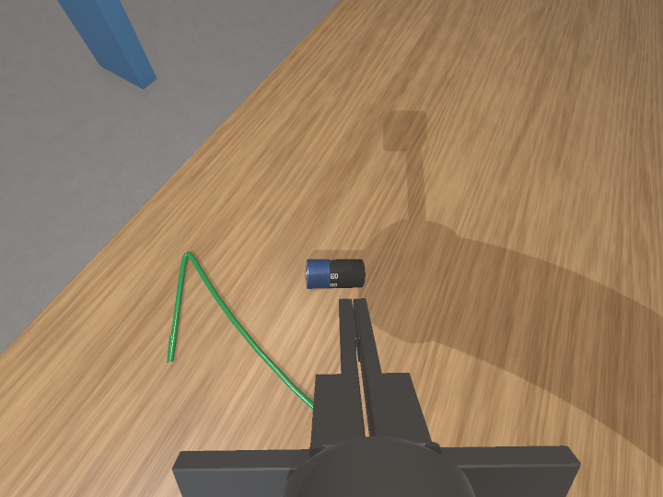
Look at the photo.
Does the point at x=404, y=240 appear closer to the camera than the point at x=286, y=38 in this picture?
Yes.
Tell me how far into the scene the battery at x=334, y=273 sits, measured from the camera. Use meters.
0.232
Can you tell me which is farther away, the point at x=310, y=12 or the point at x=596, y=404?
point at x=310, y=12
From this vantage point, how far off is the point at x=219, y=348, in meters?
0.222
